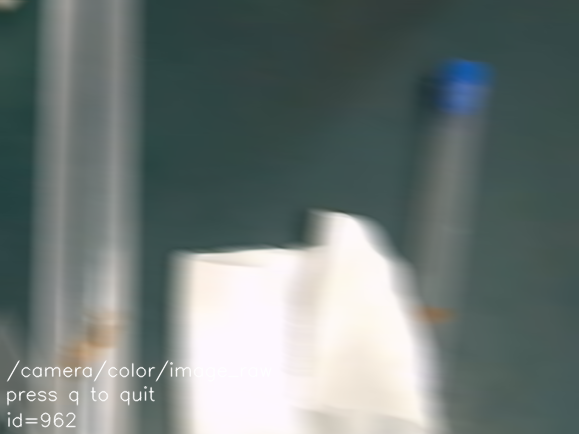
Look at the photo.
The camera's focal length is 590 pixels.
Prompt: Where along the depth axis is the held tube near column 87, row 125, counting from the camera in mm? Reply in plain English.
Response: Roughly 89 mm from the viewpoint.

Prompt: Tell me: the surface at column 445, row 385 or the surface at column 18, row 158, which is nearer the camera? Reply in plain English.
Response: The surface at column 18, row 158.

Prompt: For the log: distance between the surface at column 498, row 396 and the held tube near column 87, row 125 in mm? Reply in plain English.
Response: Looks like 240 mm.

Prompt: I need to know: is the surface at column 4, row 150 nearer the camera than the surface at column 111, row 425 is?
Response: no

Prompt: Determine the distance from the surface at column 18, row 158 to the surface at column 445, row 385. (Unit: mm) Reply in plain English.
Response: Around 194 mm, point to point.

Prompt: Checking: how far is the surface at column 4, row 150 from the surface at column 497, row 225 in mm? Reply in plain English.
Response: 217 mm or so.

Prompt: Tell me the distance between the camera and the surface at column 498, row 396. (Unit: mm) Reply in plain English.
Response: The surface at column 498, row 396 sits about 287 mm away.

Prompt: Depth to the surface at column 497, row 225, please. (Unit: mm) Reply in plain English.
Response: That's 311 mm.

